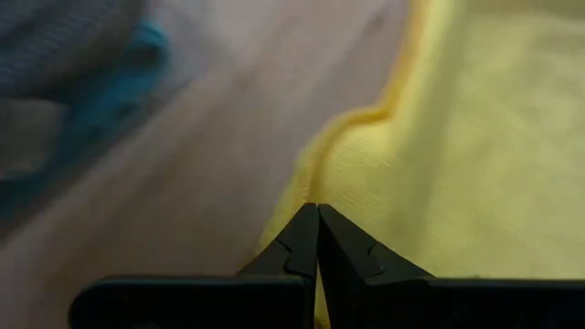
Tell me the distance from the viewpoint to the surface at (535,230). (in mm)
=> ~147mm
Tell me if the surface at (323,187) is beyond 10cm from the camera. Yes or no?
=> yes
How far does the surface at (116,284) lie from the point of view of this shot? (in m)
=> ~0.034m
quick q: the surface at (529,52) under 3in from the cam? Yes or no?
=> no
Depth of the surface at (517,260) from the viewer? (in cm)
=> ~14.0cm
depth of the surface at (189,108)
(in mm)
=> ~133mm
